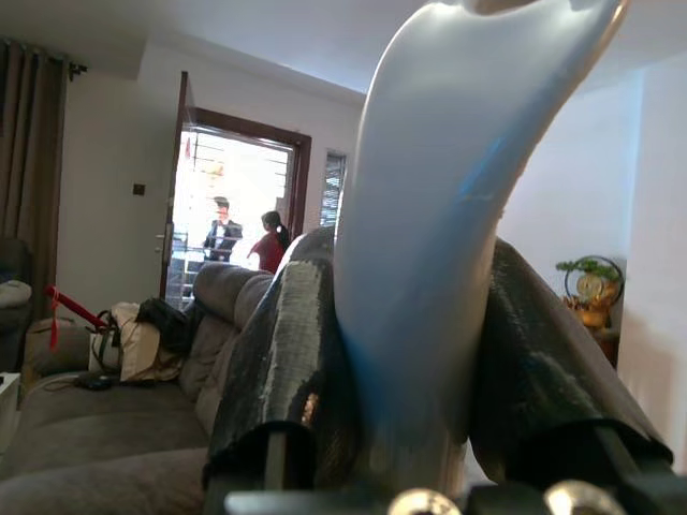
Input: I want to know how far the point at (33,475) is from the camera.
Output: 0.890 m.
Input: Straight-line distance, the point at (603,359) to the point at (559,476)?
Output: 0.024 m.
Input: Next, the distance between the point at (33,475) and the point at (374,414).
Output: 1.130 m.
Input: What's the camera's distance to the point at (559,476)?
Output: 0.074 m.
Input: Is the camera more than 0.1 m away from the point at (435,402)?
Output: No.
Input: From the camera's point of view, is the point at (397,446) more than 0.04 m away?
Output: Yes.
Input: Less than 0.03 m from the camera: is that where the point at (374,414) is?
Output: No.
